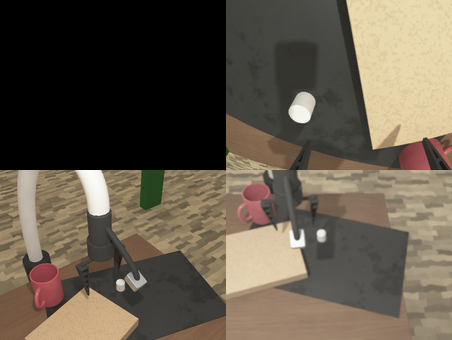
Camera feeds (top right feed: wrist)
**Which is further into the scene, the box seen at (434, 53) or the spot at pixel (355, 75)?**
the spot at pixel (355, 75)

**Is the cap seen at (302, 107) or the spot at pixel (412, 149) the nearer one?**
the cap seen at (302, 107)

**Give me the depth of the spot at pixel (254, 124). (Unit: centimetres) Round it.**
23 cm

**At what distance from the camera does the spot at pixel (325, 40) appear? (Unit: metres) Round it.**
0.16 m

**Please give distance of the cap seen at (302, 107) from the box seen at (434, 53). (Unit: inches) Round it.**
6 in

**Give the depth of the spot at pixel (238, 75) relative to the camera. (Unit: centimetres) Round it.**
19 cm

